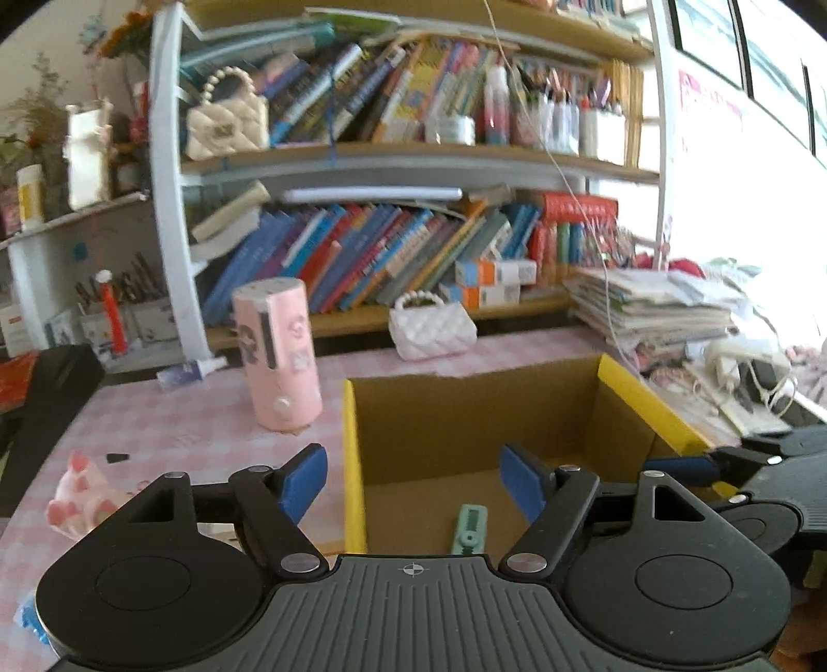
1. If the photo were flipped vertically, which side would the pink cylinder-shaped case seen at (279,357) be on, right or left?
left
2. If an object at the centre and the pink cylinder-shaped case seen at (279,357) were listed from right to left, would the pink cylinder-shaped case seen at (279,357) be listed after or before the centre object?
after
